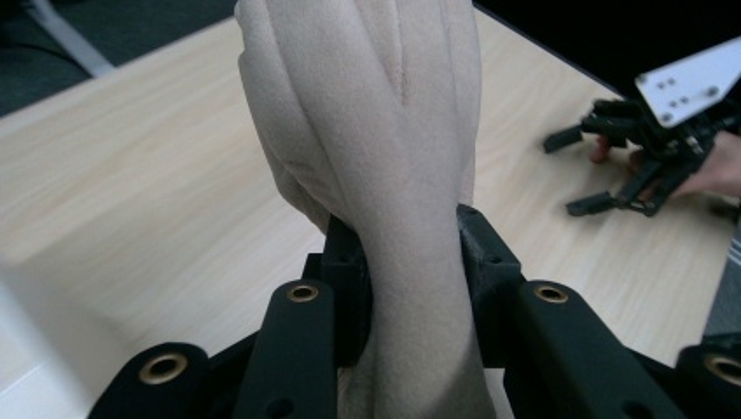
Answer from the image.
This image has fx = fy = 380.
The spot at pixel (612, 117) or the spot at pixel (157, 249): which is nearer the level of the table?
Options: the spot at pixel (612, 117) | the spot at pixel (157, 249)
the spot at pixel (157, 249)
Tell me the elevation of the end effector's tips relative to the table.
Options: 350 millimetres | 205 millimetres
205 millimetres
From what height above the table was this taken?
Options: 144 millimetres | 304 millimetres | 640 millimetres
304 millimetres
